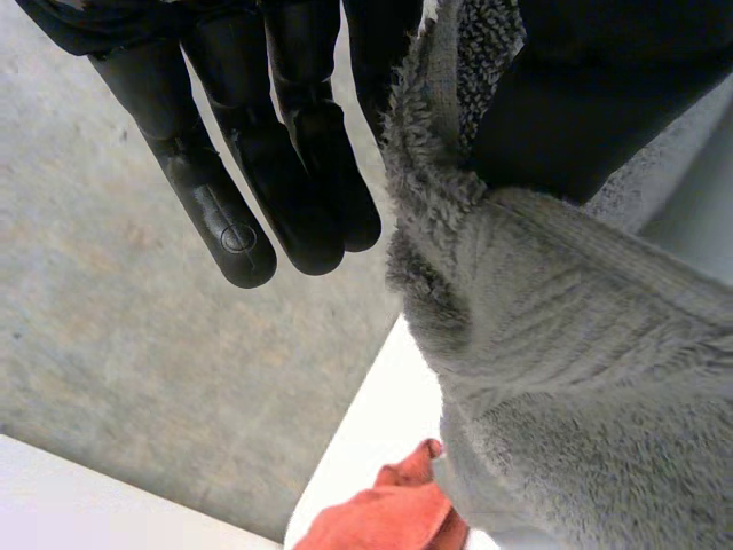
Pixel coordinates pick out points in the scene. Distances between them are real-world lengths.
A straight line from the point at (109, 402) to the point at (401, 430) would be 42.4 cm long.
From the viewpoint of this photo, the point at (435, 488) is 36.0 cm away.
The point at (401, 430) lies at roughly 53.5 cm from the camera.
The z-distance from the camera to the point at (340, 50) is 70.6 cm.
The vector from the point at (340, 50) to the point at (435, 488) has a length of 63.9 cm.
Between the point at (86, 421) and the point at (401, 510), the one that lies farther from the camera is the point at (86, 421).
The point at (316, 338) has a depth from the camera of 71.6 cm.
